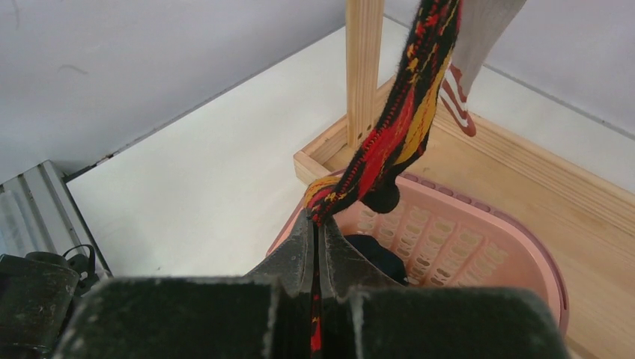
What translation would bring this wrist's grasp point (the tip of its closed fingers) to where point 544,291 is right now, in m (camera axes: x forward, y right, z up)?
(0.069, 0.155, -0.059)

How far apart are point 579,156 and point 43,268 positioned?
2.261 feet

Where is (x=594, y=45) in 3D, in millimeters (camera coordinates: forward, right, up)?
(498, 427, 209)

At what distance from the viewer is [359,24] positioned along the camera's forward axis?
1.100 ft

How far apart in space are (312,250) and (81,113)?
591 millimetres

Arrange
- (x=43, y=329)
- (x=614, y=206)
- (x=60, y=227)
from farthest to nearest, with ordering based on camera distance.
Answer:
(x=60, y=227)
(x=614, y=206)
(x=43, y=329)

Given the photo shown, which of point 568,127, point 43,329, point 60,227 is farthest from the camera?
point 568,127

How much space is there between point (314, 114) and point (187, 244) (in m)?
0.295

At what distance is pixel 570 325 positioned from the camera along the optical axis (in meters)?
0.354

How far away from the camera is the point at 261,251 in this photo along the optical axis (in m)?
0.426

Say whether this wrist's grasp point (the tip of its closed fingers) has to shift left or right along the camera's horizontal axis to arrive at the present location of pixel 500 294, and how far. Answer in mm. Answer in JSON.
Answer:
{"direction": "right", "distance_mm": 20}

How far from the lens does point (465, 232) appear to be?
0.875ft

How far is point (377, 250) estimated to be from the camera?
0.290 meters

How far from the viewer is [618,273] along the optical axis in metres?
0.383

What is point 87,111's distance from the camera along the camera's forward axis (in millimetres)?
528

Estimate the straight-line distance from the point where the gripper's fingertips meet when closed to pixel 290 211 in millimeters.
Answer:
312

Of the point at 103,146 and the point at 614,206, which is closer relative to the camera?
the point at 614,206

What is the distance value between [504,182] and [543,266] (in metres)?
0.270

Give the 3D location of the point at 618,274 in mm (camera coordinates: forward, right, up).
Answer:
(382, 357, -114)

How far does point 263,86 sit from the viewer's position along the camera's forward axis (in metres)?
0.617

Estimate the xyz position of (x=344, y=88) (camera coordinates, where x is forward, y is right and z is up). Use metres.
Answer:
(0.603, 0.044, 0.170)

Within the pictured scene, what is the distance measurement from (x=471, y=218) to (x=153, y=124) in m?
0.587

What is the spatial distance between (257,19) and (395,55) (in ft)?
0.931

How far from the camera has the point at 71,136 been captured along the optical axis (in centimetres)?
53.5

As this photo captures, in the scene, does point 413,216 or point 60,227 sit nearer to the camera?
point 413,216

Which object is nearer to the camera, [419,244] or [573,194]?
[419,244]

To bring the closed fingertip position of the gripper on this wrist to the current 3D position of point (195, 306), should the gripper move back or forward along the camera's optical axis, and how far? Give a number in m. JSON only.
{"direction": "back", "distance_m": 0.118}
